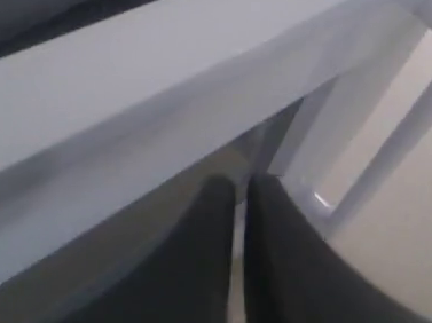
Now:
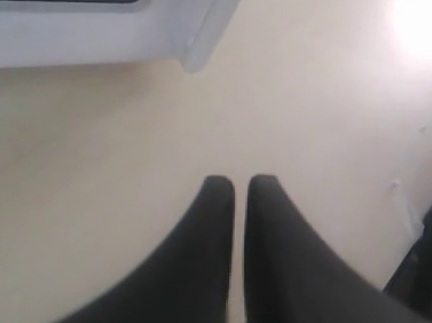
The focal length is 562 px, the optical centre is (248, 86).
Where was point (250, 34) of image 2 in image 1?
[412, 188]
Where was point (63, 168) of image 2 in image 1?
out of view
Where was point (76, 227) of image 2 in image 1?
out of view
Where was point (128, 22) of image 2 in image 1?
hidden
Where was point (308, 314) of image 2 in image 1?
on the gripper
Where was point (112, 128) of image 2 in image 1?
out of view
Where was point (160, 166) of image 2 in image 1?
out of view
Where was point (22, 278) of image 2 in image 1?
out of view
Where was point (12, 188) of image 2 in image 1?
out of view
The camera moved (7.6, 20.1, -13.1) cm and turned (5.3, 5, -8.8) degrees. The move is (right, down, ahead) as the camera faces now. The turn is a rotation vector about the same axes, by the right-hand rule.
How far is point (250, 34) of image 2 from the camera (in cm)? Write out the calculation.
Same point in image 1: (412, 188)
Lens distortion: small
Without the rotation = (412, 188) rotated by (-5.3, -5, 8.8) degrees = (342, 260)
Disparity in y = 260 − 34 = 226 px
Pixels from centre = 260 − 86 = 174 px
Depth = (focal length × move down − pixels from centre × move ahead) ÷ disparity = (562 × 20.1 − 174 × (-13.1)) ÷ 226 = (11296.2 − (-2279.4)) ÷ 226 = 13575.6 ÷ 226 = 60.1 cm
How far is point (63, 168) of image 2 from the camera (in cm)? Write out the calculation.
Same point in image 1: out of view, so can't triangulate
Depth ≈ 40.3 cm
